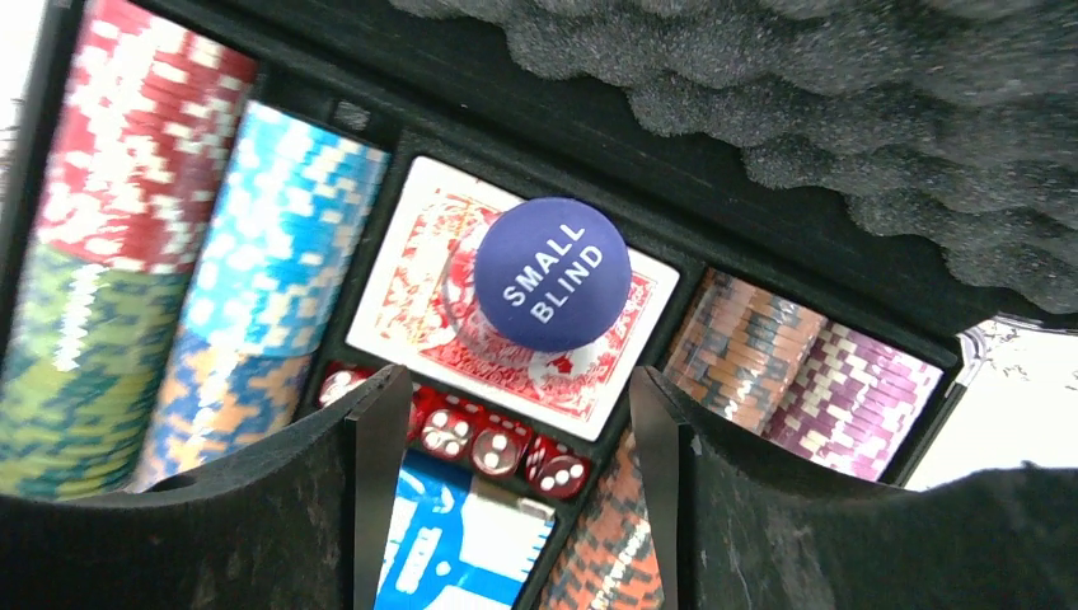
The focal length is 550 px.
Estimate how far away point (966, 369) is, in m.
0.180
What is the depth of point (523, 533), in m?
0.195
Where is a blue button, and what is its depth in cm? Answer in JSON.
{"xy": [552, 257], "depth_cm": 16.5}
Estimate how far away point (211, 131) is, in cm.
15.2
